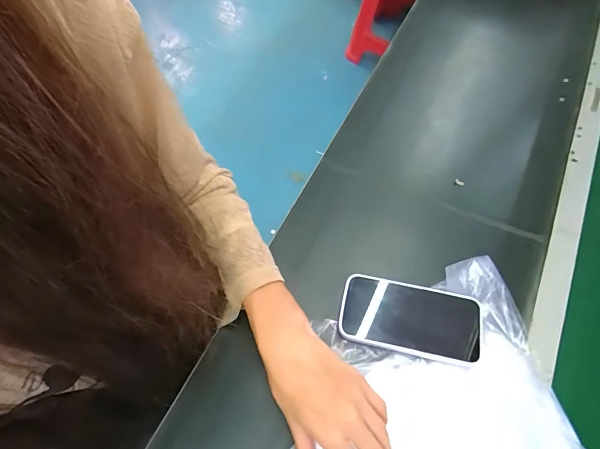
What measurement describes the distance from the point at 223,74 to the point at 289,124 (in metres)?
0.416

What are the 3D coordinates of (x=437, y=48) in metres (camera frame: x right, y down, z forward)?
(0.233, -0.297, 0.630)

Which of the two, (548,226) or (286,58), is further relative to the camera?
(286,58)

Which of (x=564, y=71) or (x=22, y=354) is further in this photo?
(x=564, y=71)

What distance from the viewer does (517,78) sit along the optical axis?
59.5 cm

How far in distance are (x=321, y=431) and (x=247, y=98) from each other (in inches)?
72.98

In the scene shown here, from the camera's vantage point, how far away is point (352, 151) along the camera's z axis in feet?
1.708

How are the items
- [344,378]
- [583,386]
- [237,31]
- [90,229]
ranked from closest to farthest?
[90,229] → [344,378] → [583,386] → [237,31]

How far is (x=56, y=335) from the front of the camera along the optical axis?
0.225m

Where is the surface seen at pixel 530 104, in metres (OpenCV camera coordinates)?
(0.349, -0.182, 0.564)

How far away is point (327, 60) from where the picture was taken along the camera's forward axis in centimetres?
168.2

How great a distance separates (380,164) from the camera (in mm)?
513

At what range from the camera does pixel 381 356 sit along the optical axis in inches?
15.65

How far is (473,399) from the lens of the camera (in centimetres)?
37.1

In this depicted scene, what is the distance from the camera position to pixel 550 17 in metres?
0.662

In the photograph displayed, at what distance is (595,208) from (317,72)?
1.420m

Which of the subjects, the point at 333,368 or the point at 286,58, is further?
the point at 286,58

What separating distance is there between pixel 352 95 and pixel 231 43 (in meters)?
0.663

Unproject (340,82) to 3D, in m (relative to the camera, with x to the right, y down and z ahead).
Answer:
(0.182, -0.634, 1.667)

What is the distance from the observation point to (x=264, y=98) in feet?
6.296

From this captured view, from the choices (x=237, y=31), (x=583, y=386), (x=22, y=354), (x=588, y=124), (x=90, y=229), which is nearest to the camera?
(x=90, y=229)

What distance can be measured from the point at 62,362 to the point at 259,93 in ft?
6.042

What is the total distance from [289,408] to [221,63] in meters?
1.866
